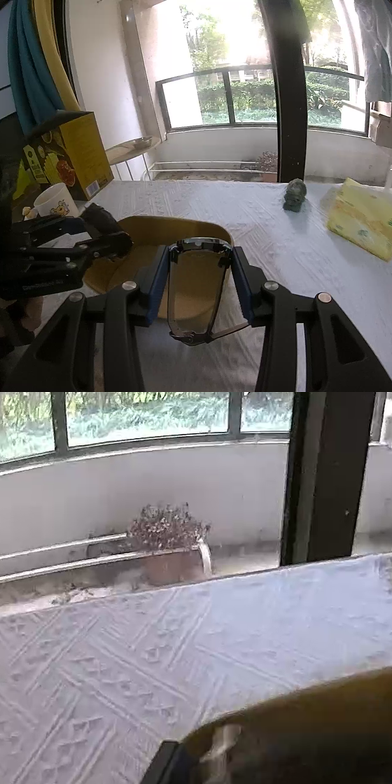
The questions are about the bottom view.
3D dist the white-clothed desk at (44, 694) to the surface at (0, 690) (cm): 3.4
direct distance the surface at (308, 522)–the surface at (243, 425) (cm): 154.7
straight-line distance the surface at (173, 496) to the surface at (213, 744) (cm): 174.2
